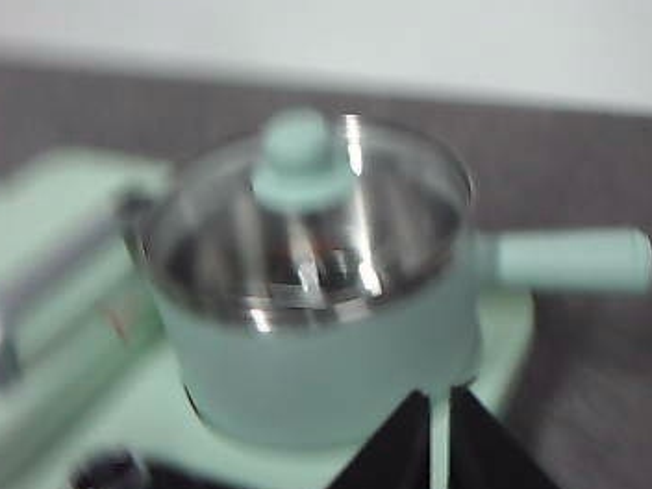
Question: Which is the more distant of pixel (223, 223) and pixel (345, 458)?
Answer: Pixel (223, 223).

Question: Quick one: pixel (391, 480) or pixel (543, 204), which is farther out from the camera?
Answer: Pixel (543, 204).

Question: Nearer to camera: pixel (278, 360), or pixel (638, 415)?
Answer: Pixel (278, 360).

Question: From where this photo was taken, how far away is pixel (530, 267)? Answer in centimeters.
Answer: Roughly 38.5 centimetres.

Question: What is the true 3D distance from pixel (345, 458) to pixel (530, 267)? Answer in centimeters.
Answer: Roughly 12.2 centimetres.

